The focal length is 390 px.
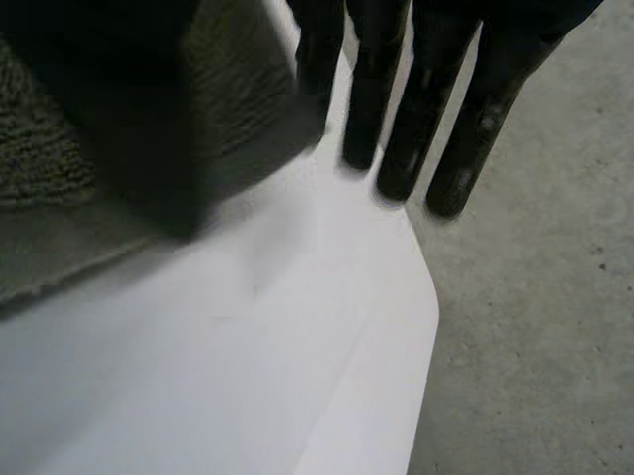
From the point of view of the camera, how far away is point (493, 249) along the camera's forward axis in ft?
1.746

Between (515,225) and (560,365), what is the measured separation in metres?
0.222

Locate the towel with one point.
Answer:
[40,139]

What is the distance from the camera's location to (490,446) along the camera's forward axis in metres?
0.646

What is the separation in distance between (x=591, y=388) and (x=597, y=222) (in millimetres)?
248

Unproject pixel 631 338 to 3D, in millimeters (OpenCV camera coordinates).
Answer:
(414, 136, 503)

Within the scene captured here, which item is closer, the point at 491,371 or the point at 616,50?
the point at 616,50

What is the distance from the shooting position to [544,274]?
518 mm

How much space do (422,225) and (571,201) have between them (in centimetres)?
18.3

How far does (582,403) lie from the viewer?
558 mm

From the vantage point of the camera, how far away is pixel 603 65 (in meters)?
0.420

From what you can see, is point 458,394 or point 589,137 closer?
point 589,137

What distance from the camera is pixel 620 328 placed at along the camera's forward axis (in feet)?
1.654

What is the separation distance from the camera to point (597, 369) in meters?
0.533

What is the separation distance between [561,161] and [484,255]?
151 mm

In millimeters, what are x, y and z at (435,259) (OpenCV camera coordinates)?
(177, 37, 568)

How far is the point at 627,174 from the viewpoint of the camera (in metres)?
0.445
